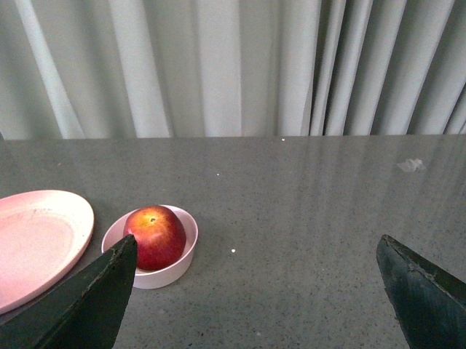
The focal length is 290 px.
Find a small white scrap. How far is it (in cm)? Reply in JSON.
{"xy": [411, 164], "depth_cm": 60.9}
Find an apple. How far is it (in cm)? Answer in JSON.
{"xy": [154, 235], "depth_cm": 34.2}
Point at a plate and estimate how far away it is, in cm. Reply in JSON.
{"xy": [40, 241], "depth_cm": 42.1}
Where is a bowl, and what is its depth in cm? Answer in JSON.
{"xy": [178, 268], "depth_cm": 35.6}
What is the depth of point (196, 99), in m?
0.700
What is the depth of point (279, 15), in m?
0.574
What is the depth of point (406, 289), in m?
0.085
